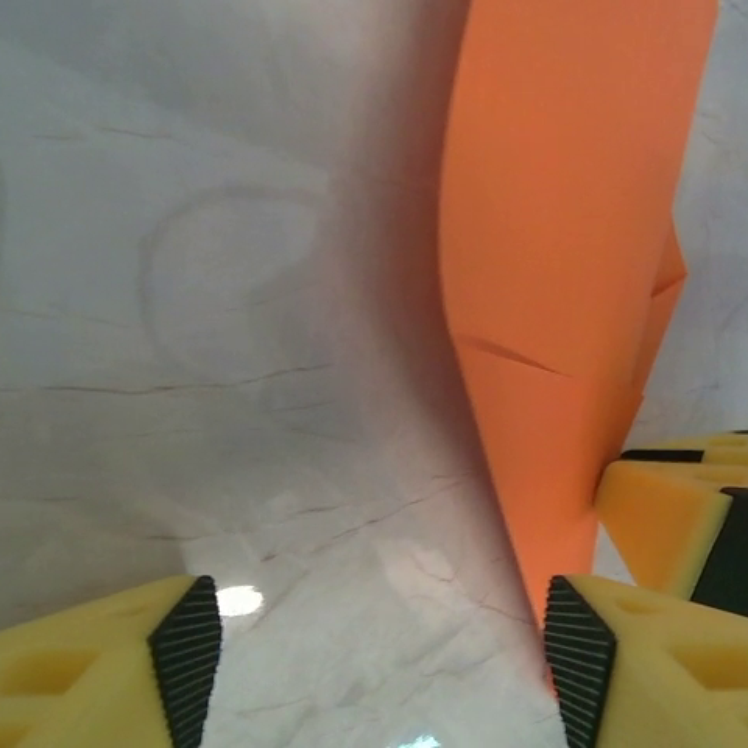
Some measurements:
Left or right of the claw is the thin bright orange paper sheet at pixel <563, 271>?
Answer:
Right
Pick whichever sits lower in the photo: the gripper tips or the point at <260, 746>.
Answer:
The point at <260, 746>
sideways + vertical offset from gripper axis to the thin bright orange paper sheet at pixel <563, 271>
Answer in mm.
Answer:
Right: 42 mm, up: 32 mm
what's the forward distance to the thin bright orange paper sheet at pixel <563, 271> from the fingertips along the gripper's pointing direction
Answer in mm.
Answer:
68 mm
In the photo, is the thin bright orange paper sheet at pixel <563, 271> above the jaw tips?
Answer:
Yes
